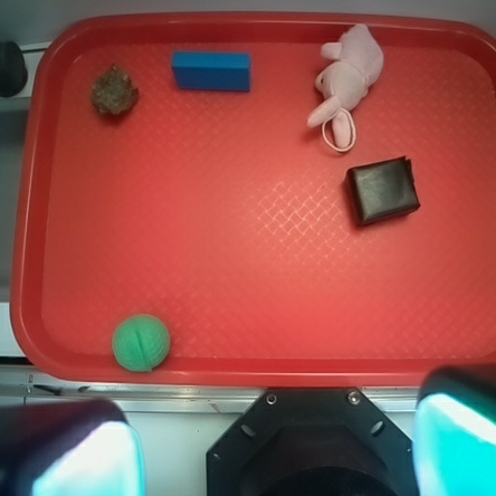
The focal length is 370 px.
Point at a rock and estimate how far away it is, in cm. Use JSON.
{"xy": [115, 91], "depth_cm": 30.5}
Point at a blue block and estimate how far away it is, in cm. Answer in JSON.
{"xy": [211, 70], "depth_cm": 30.7}
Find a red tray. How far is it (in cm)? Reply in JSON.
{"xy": [276, 291], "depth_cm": 31.3}
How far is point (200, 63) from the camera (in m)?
0.30
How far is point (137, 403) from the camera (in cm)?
30.1
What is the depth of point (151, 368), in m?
0.28
